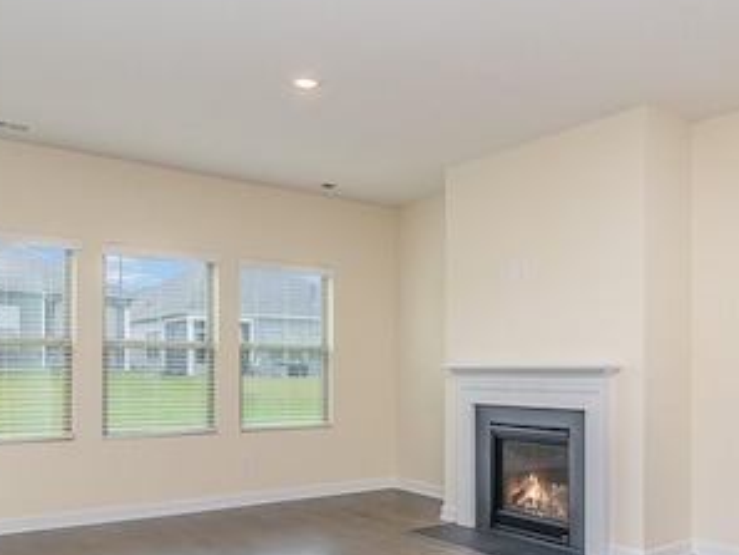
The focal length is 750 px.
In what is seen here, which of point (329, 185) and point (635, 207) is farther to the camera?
point (329, 185)

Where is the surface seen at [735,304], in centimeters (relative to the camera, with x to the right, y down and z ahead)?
(227, 16, 439)

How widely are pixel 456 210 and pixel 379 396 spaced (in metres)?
2.28

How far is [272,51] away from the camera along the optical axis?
407cm

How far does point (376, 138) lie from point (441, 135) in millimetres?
459

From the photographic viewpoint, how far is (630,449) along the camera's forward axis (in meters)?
4.33

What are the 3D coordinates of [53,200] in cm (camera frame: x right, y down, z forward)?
(-228, -53, 604)

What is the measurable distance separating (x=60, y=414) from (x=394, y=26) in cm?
397

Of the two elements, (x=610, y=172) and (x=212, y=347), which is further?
(x=212, y=347)

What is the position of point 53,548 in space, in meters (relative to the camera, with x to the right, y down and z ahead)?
(-2.05, 1.80, 5.10)

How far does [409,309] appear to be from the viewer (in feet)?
24.3

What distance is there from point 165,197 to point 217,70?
7.58 feet

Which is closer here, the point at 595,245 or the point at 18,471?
the point at 595,245

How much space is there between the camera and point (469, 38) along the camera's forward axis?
12.4 feet

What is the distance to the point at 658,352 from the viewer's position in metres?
4.39

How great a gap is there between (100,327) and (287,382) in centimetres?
165

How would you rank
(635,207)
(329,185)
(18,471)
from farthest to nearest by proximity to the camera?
1. (329,185)
2. (18,471)
3. (635,207)

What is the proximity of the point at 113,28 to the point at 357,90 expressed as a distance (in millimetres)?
1288

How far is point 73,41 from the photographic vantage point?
411 centimetres

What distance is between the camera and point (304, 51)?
405 centimetres

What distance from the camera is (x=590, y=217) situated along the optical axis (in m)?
4.79

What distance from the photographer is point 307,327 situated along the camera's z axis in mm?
7156

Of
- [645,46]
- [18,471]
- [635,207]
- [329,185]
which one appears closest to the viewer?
[645,46]
